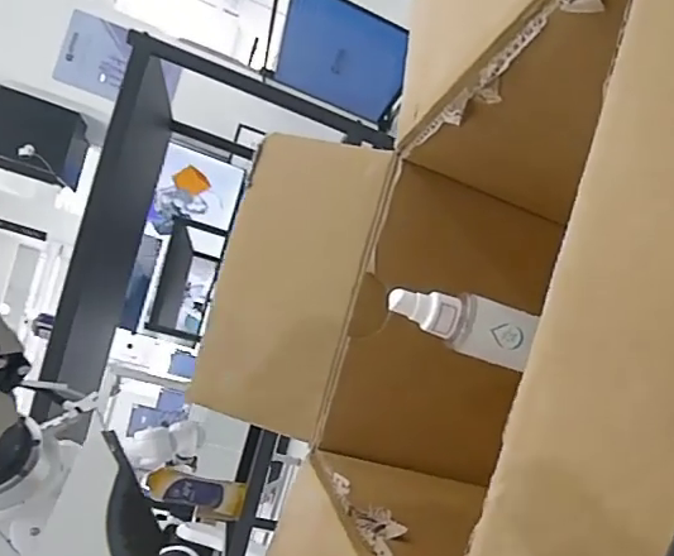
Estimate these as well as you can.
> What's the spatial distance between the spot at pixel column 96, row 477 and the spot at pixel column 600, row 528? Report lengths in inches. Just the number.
5
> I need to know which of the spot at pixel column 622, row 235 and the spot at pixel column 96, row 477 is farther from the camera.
spot at pixel column 622, row 235
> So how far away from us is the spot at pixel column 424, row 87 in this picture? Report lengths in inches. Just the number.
16
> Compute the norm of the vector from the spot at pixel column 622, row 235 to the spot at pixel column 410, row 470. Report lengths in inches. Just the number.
14
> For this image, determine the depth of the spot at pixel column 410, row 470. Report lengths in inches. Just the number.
19
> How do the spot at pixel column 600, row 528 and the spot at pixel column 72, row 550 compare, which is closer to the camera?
spot at pixel column 72, row 550
